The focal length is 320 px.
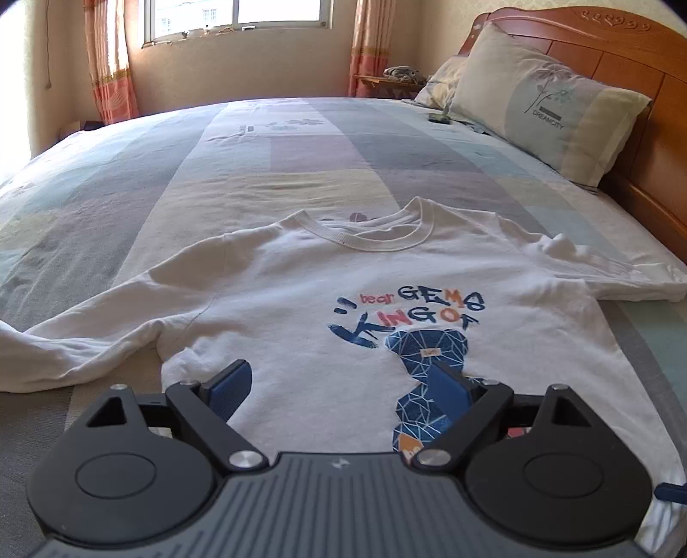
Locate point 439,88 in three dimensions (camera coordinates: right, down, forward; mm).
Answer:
(458, -936, 1225)

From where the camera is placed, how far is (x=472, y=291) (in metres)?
0.296

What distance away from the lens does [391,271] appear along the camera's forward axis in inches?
12.28

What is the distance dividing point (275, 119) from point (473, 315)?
0.813m

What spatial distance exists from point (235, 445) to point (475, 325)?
0.244 metres

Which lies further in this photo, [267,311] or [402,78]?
[402,78]

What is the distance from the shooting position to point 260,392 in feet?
0.675

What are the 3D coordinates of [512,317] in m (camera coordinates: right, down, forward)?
(0.162, 0.026, 0.270)

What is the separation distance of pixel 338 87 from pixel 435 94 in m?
1.094

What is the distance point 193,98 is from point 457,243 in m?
2.328

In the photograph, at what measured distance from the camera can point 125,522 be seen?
0.035 meters

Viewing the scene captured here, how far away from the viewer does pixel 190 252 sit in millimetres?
279

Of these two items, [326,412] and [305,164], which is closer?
[326,412]

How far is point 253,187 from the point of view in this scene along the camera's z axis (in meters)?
0.443

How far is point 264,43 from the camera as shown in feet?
5.646

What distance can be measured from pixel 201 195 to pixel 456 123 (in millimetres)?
981

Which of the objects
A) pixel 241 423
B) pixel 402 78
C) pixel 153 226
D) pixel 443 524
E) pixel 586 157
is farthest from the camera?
pixel 402 78

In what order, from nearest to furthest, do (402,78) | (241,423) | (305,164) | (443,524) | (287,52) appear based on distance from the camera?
(443,524) → (241,423) → (305,164) → (402,78) → (287,52)

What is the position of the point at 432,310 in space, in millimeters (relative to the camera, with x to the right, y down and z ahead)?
(82, 19, 277)

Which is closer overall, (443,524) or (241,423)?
(443,524)

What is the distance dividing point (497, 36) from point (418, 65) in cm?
150.4

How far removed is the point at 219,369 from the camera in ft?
0.702

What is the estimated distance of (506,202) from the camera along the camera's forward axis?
1.544 ft
